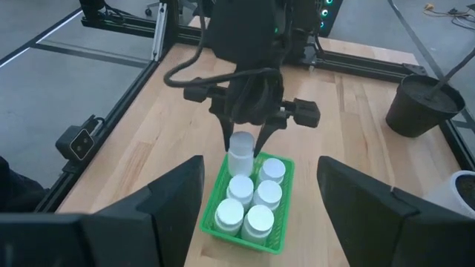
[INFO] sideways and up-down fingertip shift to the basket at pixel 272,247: 36 mm right and 198 mm down
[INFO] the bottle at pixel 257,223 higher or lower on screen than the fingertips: lower
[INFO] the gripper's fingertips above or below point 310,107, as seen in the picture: below
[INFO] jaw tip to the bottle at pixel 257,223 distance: 229 mm
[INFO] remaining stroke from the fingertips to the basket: 149 mm
